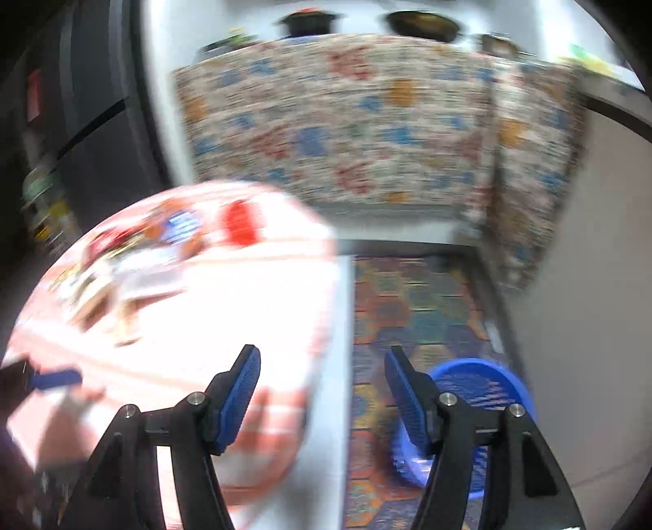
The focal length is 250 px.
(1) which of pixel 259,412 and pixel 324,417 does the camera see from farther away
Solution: pixel 324,417
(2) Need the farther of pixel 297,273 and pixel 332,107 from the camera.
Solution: pixel 332,107
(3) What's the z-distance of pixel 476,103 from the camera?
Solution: 18.8 inches
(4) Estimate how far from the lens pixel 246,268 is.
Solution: 10.5 inches
